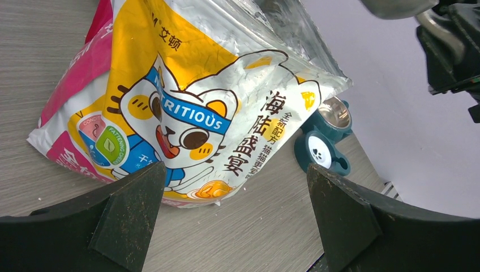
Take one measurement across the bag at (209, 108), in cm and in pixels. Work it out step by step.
Physical size ≈ 22.7 cm
Opposite edges: (82, 48), (283, 143)
Size in the image = √((283 - 82)² + (143 - 48)²) = 222 px
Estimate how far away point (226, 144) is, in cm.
24.3
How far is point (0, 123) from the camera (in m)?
0.30
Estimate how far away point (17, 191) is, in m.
0.28
